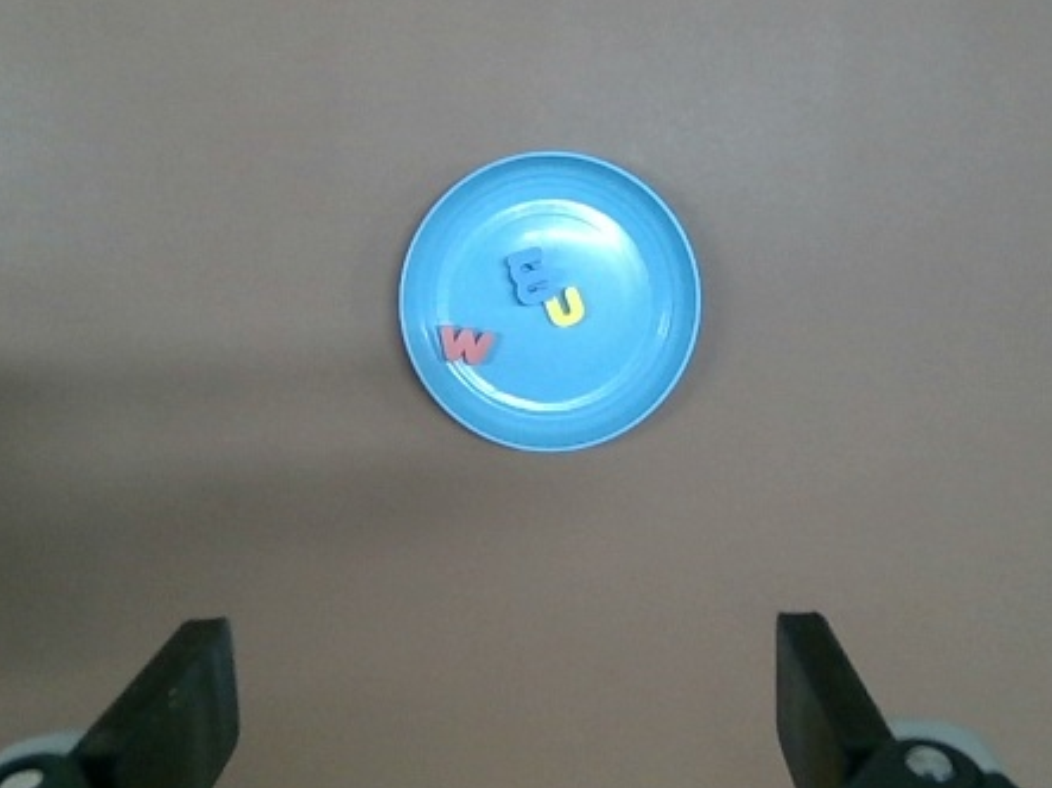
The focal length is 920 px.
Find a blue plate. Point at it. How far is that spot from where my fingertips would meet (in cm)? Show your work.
Where the fingertips would meet: pixel (507, 627), depth ~ 16.4 cm
Blue plate: pixel (549, 288), depth ~ 61.8 cm
Forward = object depth - fingertip depth = 61.8 - 16.4 = 45.4 cm
Right of the fingertips ~ -0.1 cm
Down from the fingertips ~ -6.3 cm
Straight-line distance = sqrt(forward**2 + right**2 + down**2) = sqrt(45.4**2 + (-0.1)**2 + (-6.3)**2) = 45.8 cm
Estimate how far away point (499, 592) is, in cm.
64.0
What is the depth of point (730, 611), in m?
0.648
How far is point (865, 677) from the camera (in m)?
0.657
